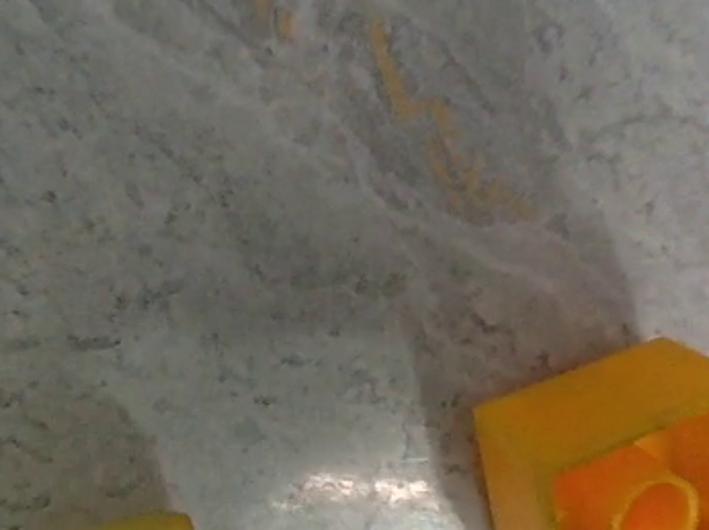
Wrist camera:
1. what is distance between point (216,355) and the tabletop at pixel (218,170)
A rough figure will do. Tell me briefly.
I get 1 in.
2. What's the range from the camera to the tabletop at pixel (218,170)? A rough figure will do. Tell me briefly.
4 in.
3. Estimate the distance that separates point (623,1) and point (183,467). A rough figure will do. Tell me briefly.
Estimated: 3 in.
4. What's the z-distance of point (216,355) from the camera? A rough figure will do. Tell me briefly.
The camera is 4 in from point (216,355).
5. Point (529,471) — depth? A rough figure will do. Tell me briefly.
4 in or so.
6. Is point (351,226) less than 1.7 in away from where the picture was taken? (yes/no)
no
